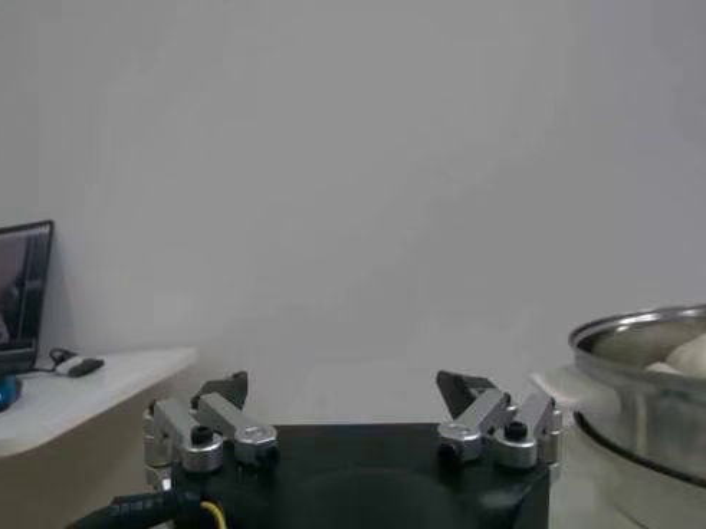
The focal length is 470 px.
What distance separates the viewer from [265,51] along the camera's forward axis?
72.1 cm

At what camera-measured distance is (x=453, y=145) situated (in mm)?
695

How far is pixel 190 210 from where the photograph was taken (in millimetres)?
745

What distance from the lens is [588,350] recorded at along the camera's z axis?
48.1cm

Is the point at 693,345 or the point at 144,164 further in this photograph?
the point at 144,164

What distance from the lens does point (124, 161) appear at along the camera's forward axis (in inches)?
29.74

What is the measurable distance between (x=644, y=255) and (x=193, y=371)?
27.26 inches

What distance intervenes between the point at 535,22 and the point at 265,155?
1.405ft

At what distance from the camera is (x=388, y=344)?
28.28 inches

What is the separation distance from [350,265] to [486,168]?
241 mm

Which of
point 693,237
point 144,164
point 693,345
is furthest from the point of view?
point 144,164

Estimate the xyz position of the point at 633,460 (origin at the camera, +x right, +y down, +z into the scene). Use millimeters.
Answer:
(206, 145, 359)

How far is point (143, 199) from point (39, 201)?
19.8cm

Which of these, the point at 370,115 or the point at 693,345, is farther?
the point at 370,115

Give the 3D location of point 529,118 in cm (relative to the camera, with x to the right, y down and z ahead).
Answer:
(24.7, -20.5, 68.2)

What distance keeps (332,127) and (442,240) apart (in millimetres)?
235

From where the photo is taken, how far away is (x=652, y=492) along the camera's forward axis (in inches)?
13.94

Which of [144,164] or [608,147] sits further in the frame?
[144,164]

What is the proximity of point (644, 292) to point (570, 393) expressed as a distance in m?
0.37

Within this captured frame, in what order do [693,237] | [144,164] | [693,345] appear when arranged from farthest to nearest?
1. [144,164]
2. [693,237]
3. [693,345]

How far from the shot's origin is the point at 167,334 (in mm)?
757

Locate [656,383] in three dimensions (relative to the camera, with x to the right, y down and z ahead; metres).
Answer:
(0.207, 0.081, 0.335)

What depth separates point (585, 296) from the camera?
685 mm
